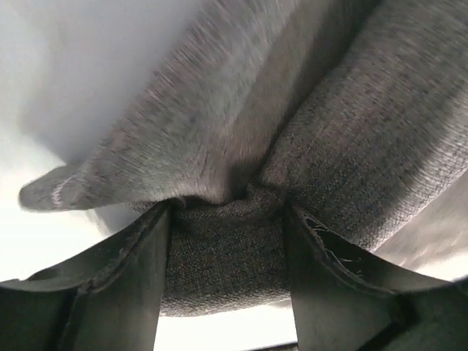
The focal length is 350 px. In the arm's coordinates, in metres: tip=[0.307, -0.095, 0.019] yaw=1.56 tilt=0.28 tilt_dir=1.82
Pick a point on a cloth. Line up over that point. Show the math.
Cloth: at (461, 48)
Spot straight below the gripper: (228, 206)
Error right in the image ≈ 0.075 m
Error up in the image ≈ 0.067 m
Image right, in the arm's axes = (cos(yaw), sin(yaw)) = (cos(1.56), sin(1.56)) = (0.011, 1.000)
Image up, in the arm's axes = (-sin(yaw), cos(yaw)) = (-1.000, 0.011)
Move = error right × image right + error up × image up = 0.075 × (0.011, 1.000) + 0.067 × (-1.000, 0.011) = (-0.066, 0.076) m
New position = tip + move = (0.307, -0.095) + (-0.066, 0.076) = (0.241, -0.019) m
Distance to move = √((-0.066)² + 0.076²) = 0.101 m
Lined up before the move (within 0.02 m)? 0.101 ≥ 0.02, so no
